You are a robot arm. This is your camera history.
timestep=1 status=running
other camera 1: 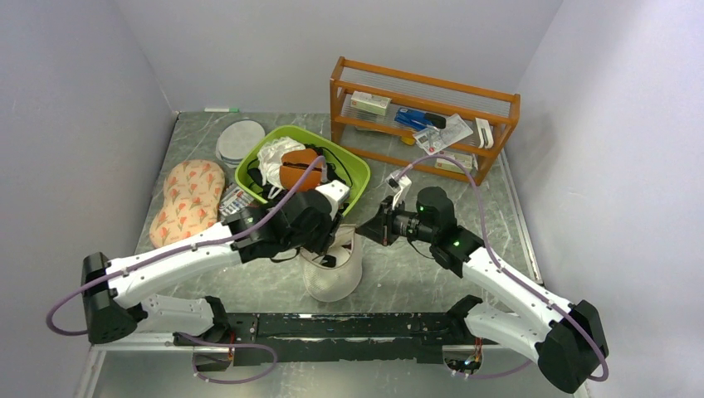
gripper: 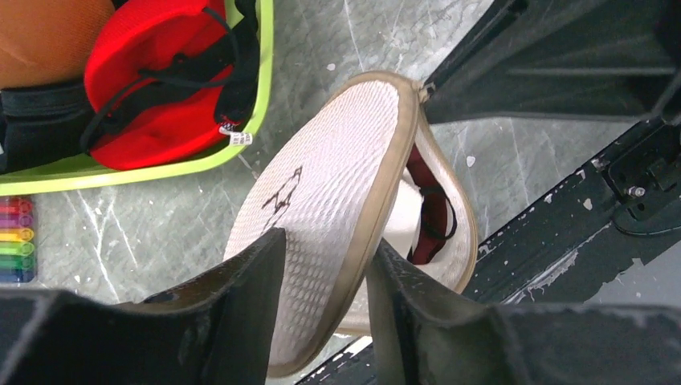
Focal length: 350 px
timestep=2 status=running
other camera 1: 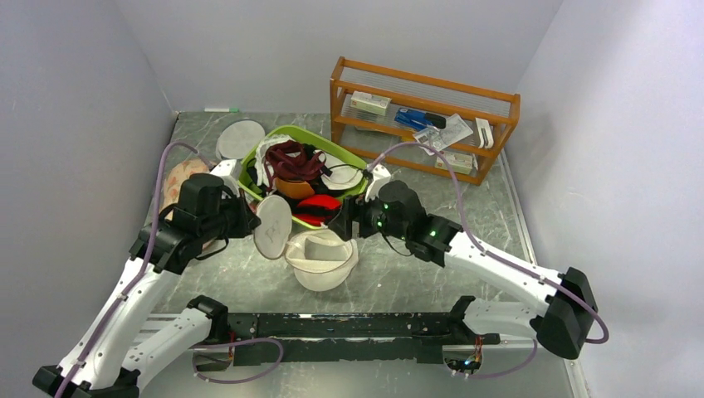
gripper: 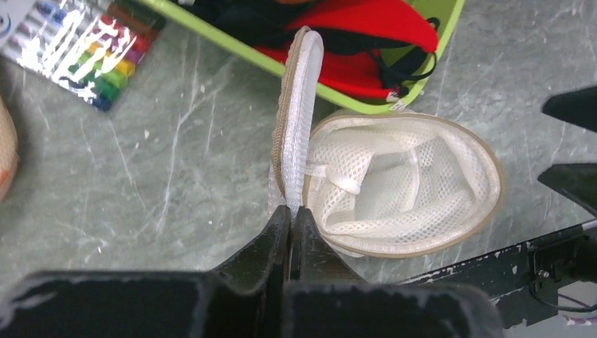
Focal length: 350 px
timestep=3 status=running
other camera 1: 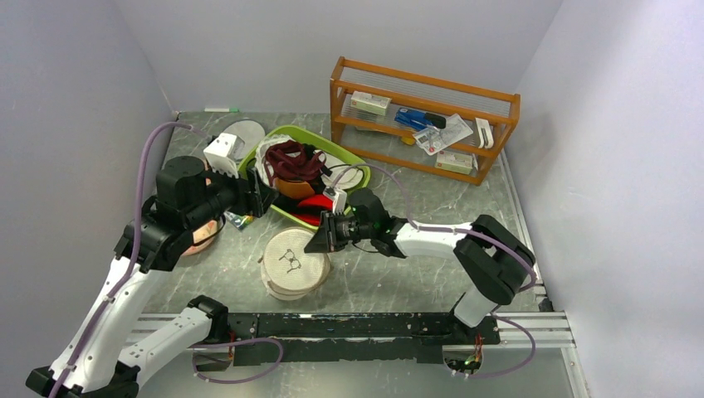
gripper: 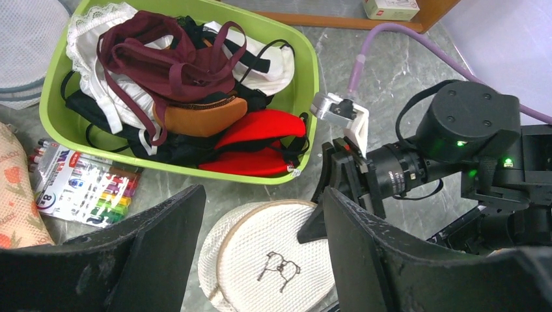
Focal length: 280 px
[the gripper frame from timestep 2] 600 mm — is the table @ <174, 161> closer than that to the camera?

Yep

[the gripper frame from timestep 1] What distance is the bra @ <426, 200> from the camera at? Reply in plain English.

From the lens, the bra @ <426, 200> is about 174 mm away.

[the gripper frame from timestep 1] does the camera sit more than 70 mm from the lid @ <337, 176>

Yep

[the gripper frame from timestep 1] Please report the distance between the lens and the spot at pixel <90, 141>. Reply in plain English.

The estimated depth of the spot at pixel <90, 141> from the camera is 272 mm.

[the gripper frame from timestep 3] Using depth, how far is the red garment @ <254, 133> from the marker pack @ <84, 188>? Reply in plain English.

The vector from the red garment @ <254, 133> to the marker pack @ <84, 188> has a length of 245 mm.

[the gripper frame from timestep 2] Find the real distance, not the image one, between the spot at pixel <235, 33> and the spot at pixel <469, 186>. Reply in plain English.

The direct distance between the spot at pixel <235, 33> and the spot at pixel <469, 186> works out to 251 mm.

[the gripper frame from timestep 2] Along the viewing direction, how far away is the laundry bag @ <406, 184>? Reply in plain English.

In camera coordinates, the laundry bag @ <406, 184> has a depth of 334 mm.

